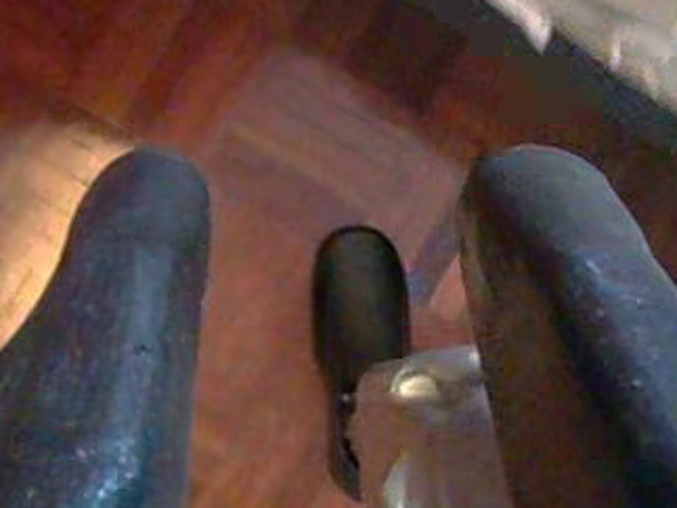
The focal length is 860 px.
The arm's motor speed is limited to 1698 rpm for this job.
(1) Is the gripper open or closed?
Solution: It is open.
(2) What is the depth separation between the surface at (587, 311) and the surface at (30, 154), the farther of the two (millimetres)?
Solution: 540 mm.
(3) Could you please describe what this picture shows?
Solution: Two dark gripper fingers are held apart above a reddish-brown wooden floor, with a dark, elongated, rounded object and a translucent piece between them.
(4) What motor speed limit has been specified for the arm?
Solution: The motor speed limit is 1698 rpm.
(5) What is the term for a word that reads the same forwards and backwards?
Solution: A palindrome.
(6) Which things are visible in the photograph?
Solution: Two dark gripper fingers, a dark elongated object, a translucent piece, a wooden floor and pale material in the upper right corner are visible.
(7) From the surface at (587, 311), how far is the surface at (30, 154) (millimetres)?
Solution: 602 mm.
